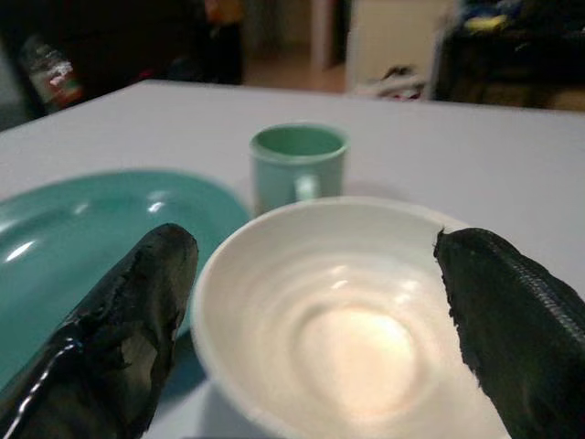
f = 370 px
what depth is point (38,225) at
0.287m.

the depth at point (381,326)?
0.207m.

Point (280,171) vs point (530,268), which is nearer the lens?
Point (530,268).

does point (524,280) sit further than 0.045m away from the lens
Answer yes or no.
Yes.

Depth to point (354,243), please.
0.226m.

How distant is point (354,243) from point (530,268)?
0.156m.

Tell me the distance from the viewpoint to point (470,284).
0.083m.

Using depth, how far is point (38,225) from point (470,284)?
0.313m.

